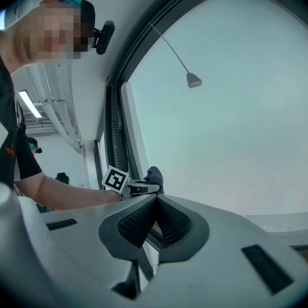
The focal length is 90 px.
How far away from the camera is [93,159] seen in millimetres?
2123

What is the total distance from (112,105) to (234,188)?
24.94 inches

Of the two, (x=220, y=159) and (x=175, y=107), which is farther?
(x=175, y=107)

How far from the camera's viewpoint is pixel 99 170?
1.778 metres

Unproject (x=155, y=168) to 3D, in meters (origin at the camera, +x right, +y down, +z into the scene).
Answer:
(0.006, 0.057, 0.350)

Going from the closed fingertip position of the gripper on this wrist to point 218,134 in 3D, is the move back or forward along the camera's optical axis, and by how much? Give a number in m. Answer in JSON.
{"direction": "forward", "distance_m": 0.089}

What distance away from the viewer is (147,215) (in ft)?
0.286

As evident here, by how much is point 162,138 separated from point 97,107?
864 millimetres

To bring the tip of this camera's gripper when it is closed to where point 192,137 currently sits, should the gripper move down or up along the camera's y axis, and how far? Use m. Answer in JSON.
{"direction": "up", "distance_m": 0.102}

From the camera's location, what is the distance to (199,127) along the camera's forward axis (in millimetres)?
232

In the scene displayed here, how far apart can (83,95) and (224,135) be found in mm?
968

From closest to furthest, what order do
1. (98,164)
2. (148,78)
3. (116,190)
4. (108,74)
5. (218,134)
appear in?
(218,134) → (116,190) → (148,78) → (108,74) → (98,164)

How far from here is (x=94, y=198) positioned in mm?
257

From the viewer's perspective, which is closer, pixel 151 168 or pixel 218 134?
pixel 218 134

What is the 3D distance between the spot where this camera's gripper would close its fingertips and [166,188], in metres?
0.282

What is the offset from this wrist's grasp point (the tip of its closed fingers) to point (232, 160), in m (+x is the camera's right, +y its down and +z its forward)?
(0.190, -0.034, 0.071)

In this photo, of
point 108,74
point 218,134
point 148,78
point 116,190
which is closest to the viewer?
point 218,134

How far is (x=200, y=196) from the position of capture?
253 millimetres

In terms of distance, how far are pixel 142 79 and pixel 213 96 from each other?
0.362 meters

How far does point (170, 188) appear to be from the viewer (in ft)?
1.143

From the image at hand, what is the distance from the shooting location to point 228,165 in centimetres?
18.6

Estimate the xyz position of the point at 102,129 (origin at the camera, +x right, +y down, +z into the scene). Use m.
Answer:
(-0.744, -0.355, 1.200)

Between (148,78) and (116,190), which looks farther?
(148,78)

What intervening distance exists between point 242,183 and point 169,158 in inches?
9.53

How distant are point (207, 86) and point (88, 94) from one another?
85.7 centimetres

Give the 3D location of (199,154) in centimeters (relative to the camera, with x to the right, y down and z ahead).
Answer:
(13.2, 0.1, 24.7)

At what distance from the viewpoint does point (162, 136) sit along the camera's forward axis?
0.348 m
